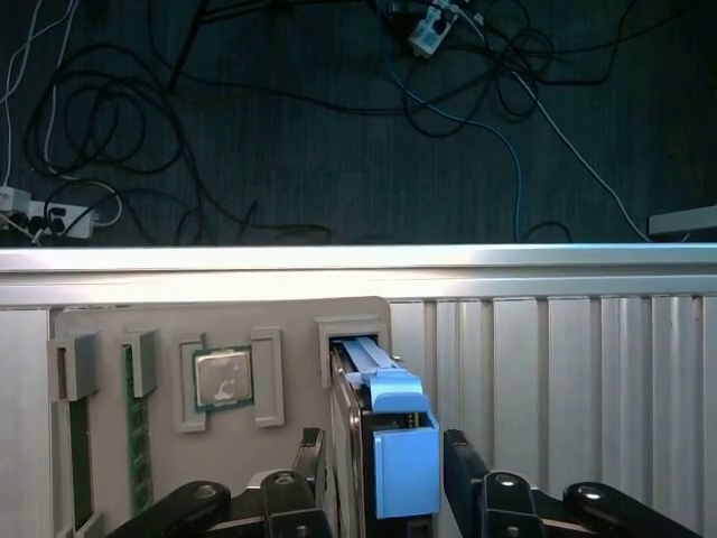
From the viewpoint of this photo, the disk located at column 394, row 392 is 132 mm away.
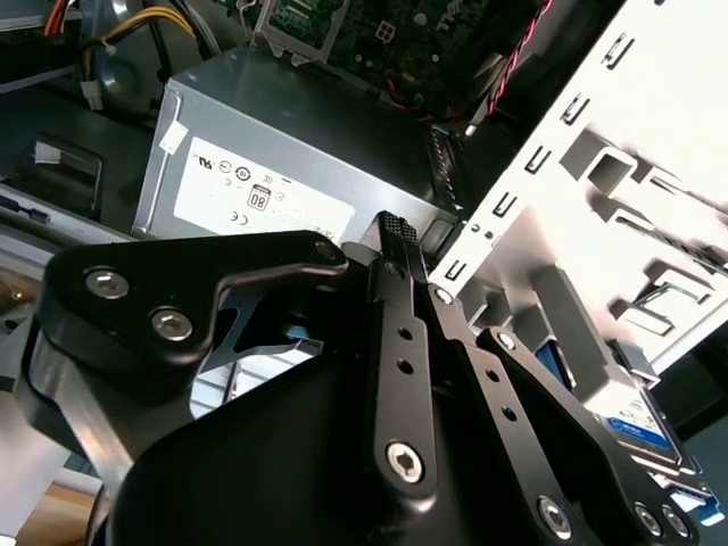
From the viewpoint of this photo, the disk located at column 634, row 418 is 358 mm away.
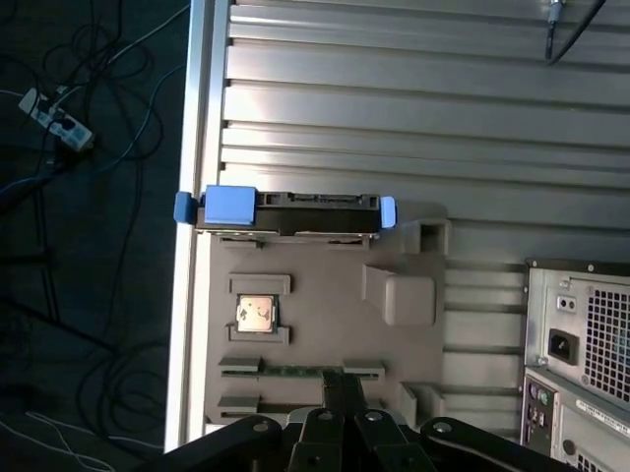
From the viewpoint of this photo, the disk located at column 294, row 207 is 213 mm away.
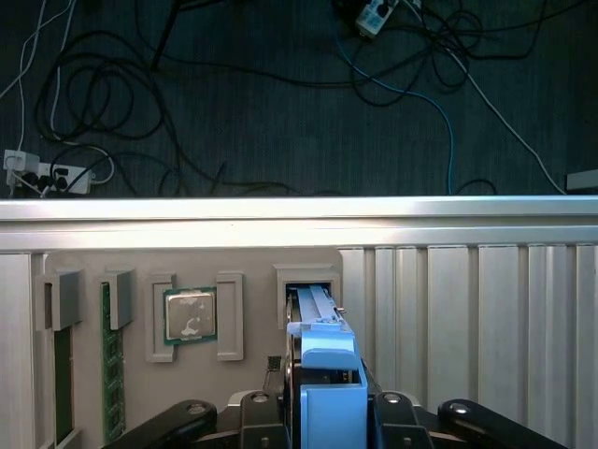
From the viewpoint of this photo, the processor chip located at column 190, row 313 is 251 mm away.
